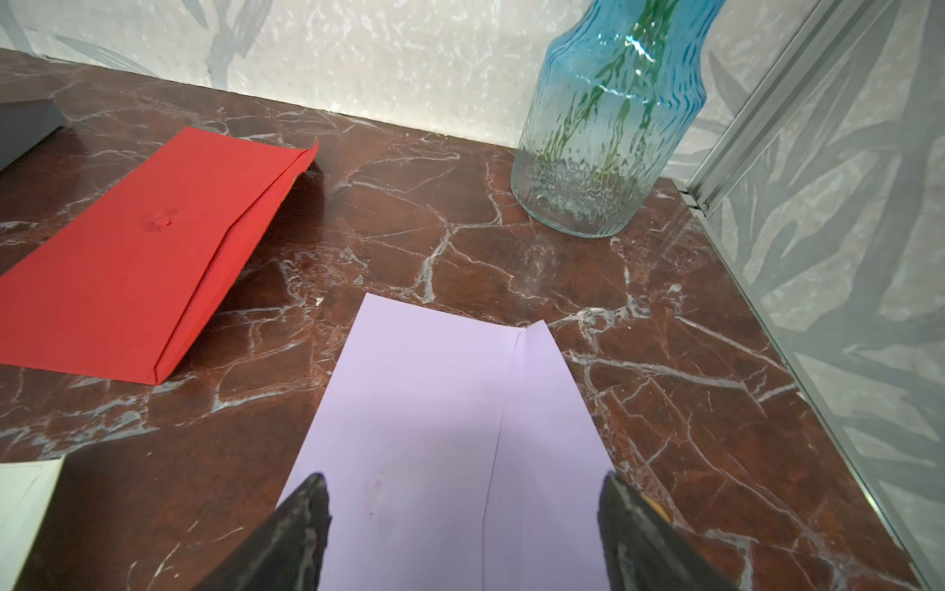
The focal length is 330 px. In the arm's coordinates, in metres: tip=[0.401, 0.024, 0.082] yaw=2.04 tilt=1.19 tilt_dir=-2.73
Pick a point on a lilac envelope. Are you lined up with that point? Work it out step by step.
Lilac envelope: pixel (434, 409)
Where the gripper would land if lowered vertically: (439, 534)
Offset right in the picture ≈ -0.007 m
Offset up in the picture ≈ 0.055 m
Picture right, in the arm's axes = (cos(yaw), sin(yaw)) = (cos(2.04), sin(2.04)) = (-0.452, 0.892)
Picture up, in the arm's axes = (-sin(yaw), cos(yaw)) = (-0.892, -0.452)
Move = offset right × picture right + offset up × picture up = -0.007 × (-0.452, 0.892) + 0.055 × (-0.892, -0.452) = (-0.046, -0.031) m
Goal = tip + move = (0.401, 0.024) + (-0.046, -0.031) = (0.355, -0.007) m
Length of the move = √((-0.046)² + (-0.031)²) = 0.055 m
Lined up (within 0.02 m)? 0.055 ≥ 0.02, so no
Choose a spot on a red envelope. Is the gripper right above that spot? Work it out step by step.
Red envelope: pixel (128, 256)
Where the gripper would land if lowered vertically: (439, 534)
Offset right in the picture ≈ -0.207 m
Offset up in the picture ≈ 0.132 m
Picture right, in the arm's axes = (cos(yaw), sin(yaw)) = (cos(2.04), sin(2.04)) = (-0.452, 0.892)
Picture up, in the arm's axes = (-sin(yaw), cos(yaw)) = (-0.892, -0.452)
Move = offset right × picture right + offset up × picture up = -0.207 × (-0.452, 0.892) + 0.132 × (-0.892, -0.452) = (-0.024, -0.244) m
Goal = tip + move = (0.401, 0.024) + (-0.024, -0.244) = (0.377, -0.220) m
Length of the move = √((-0.024)² + (-0.244)²) = 0.245 m
Lined up (within 0.02 m)? 0.245 ≥ 0.02, so no
